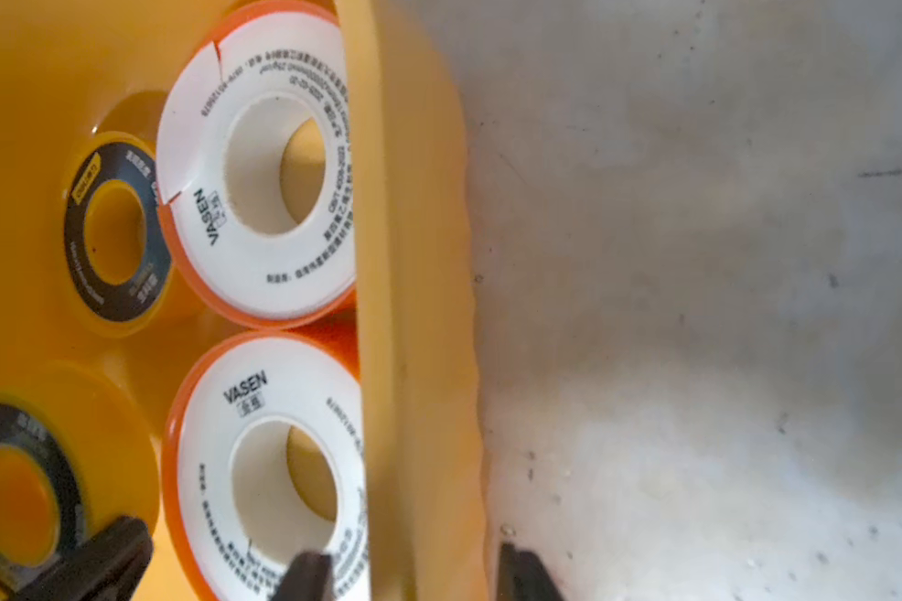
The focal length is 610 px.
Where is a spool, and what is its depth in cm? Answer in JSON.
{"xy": [254, 175], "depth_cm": 15.3}
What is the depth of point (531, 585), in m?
0.084
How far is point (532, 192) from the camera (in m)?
0.143
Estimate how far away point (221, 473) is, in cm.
14.4
